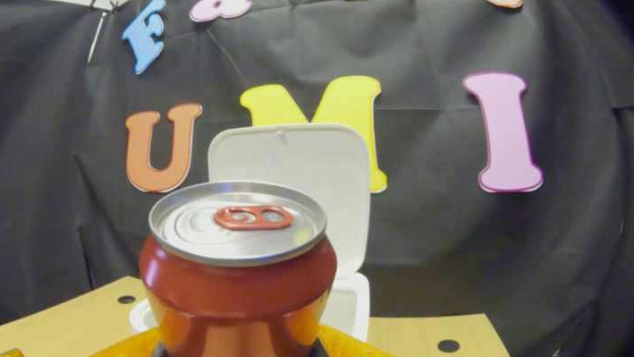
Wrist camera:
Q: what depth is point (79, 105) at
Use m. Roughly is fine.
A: 0.83 m, roughly.
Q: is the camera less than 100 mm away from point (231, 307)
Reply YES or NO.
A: YES
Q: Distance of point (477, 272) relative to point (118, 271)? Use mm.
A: Somewhere around 1163 mm.
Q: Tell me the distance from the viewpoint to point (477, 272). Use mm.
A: Roughly 572 mm.
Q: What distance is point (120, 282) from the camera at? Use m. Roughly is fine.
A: I'd say 0.72 m.
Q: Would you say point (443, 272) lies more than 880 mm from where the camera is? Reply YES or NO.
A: NO
